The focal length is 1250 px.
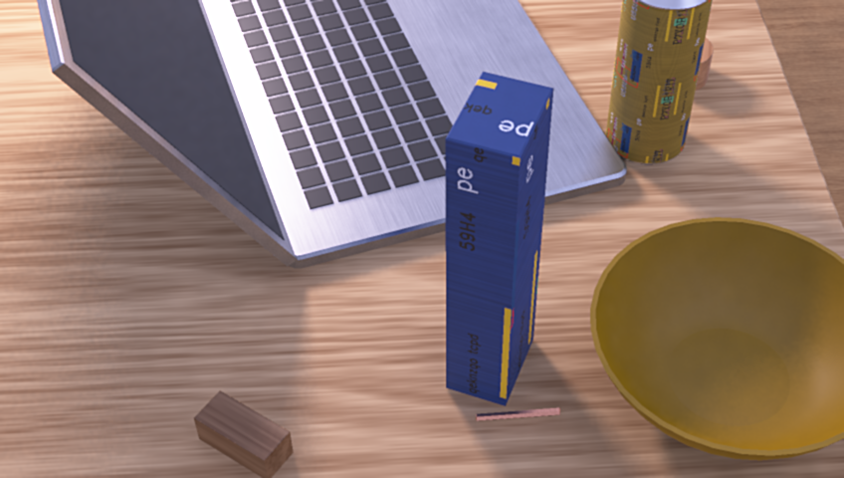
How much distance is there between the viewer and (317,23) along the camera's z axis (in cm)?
91.7

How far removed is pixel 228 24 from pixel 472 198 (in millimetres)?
394

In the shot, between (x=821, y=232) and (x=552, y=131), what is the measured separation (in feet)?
0.602

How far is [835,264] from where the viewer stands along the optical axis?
706 mm

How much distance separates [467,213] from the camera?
596mm

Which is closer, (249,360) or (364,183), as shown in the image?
(249,360)

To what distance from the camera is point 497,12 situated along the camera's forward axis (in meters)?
0.922

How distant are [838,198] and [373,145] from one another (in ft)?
4.197

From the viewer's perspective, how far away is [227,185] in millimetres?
721

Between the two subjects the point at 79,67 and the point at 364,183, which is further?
the point at 364,183

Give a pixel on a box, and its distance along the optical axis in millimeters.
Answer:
(494, 232), 599 millimeters

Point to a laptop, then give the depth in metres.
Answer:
(316, 106), 0.855 metres

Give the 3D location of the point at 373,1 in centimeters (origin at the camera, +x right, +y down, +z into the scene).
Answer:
(-3.6, -17.7, 93.2)

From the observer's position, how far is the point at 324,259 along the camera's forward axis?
0.769m

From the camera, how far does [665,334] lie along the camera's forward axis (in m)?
0.725

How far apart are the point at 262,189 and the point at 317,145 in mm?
64

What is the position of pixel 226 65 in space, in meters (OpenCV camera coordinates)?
(-0.139, -0.123, 0.886)

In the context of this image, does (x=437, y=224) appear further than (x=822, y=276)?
Yes

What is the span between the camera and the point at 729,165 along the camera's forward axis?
0.826 m
